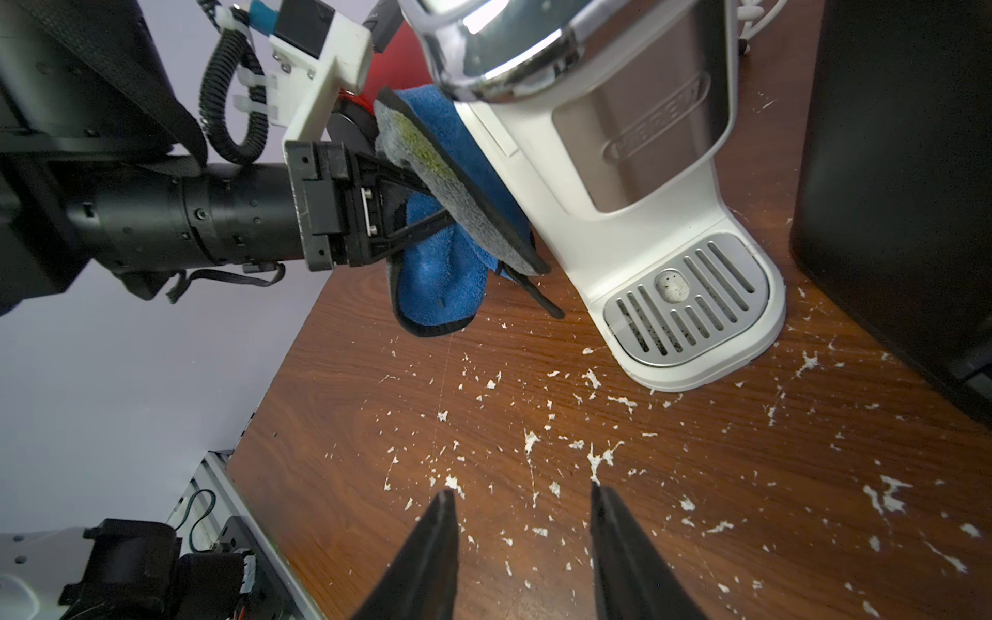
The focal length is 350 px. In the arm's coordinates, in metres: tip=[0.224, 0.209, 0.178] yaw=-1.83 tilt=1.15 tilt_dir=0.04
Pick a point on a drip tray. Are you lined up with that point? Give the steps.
Drip tray: at (700, 298)
Where the gripper would land if lowered vertically: (661, 541)
Error right in the image ≈ 0.060 m
Error up in the image ≈ 0.128 m
Image right, in the arm's axes = (cos(yaw), sin(yaw)) = (cos(-1.83), sin(-1.83)) = (-0.256, -0.967)
Image up, in the arm's axes = (-sin(yaw), cos(yaw)) = (0.967, -0.256)
Move = error right × image right + error up × image up = 0.060 × (-0.256, -0.967) + 0.128 × (0.967, -0.256) = (0.108, -0.091) m
New position = tip + move = (0.224, 0.209) + (0.108, -0.091) = (0.332, 0.118) m
Length of the move = √(0.108² + (-0.091)²) = 0.141 m
Lined up (within 0.02 m)? 0.141 ≥ 0.02, so no
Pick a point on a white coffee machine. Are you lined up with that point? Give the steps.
White coffee machine: at (594, 91)
Where the gripper would land if lowered vertically: (661, 541)
Error right in the image ≈ 0.049 m, after correcting for the viewing angle (in raw pixels, the point is left of the landing spot)
Error up in the image ≈ 0.114 m
Image right, in the arm's axes = (cos(yaw), sin(yaw)) = (cos(-1.83), sin(-1.83)) = (-0.256, -0.967)
Image up, in the arm's axes = (-sin(yaw), cos(yaw)) = (0.967, -0.256)
Move = error right × image right + error up × image up = 0.049 × (-0.256, -0.967) + 0.114 × (0.967, -0.256) = (0.098, -0.077) m
New position = tip + move = (0.224, 0.209) + (0.098, -0.077) = (0.322, 0.132) m
Length of the move = √(0.098² + (-0.077)²) = 0.125 m
Lined up (within 0.02 m)? 0.125 ≥ 0.02, so no
